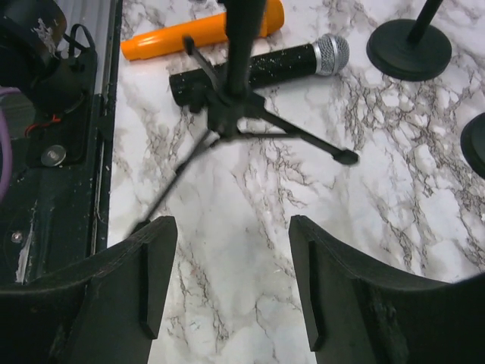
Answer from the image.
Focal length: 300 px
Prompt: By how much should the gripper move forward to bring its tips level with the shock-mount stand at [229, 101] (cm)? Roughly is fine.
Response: 6 cm

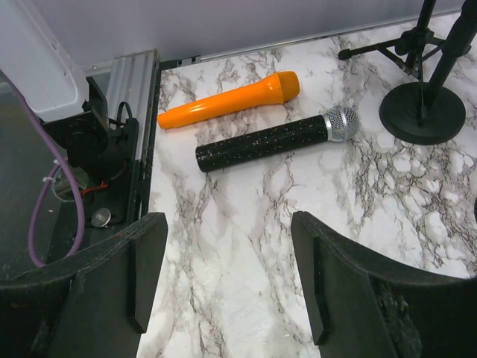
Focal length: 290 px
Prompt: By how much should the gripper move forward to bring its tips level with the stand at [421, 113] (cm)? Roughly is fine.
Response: 24 cm

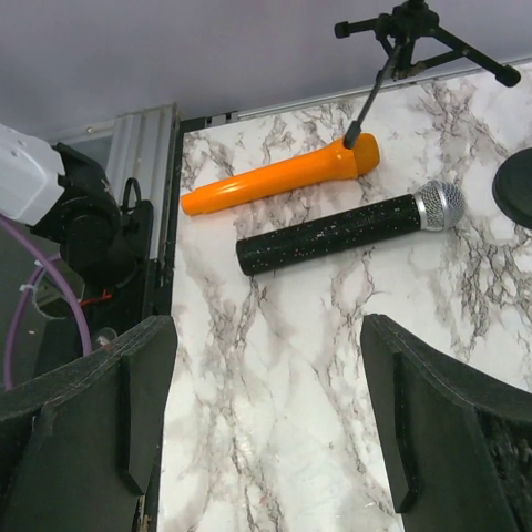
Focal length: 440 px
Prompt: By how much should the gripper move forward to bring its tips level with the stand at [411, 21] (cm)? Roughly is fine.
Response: 31 cm

